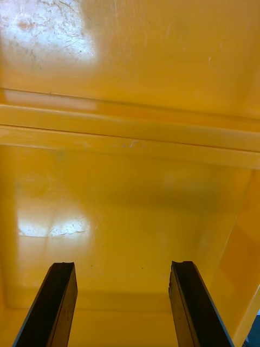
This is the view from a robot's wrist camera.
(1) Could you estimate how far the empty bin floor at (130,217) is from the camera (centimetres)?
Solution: Roughly 26.4 centimetres from the viewpoint.
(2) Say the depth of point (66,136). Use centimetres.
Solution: Somewhere near 15.9 centimetres.
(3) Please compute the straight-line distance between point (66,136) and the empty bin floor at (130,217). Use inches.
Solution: Somewhere around 5.7 inches.
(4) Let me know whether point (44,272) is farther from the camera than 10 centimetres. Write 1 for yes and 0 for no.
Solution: 1
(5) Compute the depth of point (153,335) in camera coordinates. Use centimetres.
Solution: 31.5 centimetres.
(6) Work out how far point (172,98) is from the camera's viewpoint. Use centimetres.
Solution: Point (172,98) sits about 21.4 centimetres away.
